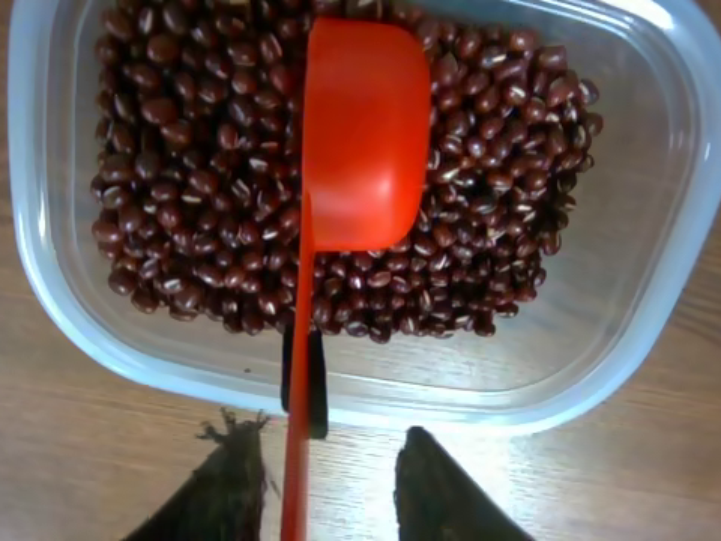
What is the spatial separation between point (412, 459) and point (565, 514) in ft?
0.676

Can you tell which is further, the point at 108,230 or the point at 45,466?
the point at 45,466

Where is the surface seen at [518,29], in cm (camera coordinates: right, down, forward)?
(4.0, -6.0, 12.3)

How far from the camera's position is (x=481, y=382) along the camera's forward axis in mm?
216

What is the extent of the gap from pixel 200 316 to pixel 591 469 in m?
0.200

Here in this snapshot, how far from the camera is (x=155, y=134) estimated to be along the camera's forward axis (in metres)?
0.118

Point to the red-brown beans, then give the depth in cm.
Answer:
(193,179), 12.2 cm

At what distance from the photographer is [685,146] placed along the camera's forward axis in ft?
0.381

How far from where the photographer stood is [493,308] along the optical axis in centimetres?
16.2

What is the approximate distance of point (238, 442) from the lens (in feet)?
0.268

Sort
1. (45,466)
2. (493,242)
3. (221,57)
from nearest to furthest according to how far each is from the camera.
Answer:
(221,57), (493,242), (45,466)

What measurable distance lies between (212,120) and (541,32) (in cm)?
8.6

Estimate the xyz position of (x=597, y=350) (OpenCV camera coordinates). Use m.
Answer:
(0.064, 0.022, 0.134)

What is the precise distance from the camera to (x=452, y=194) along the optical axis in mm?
141

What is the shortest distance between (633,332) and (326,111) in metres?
0.095

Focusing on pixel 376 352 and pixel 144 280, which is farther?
pixel 376 352

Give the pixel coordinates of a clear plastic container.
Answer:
(642,301)

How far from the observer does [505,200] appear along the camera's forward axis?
14.8 centimetres

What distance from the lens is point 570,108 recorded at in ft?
0.452

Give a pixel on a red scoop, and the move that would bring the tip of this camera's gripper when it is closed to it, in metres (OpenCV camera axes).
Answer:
(364, 136), offset (0.006, -0.064, 0.011)
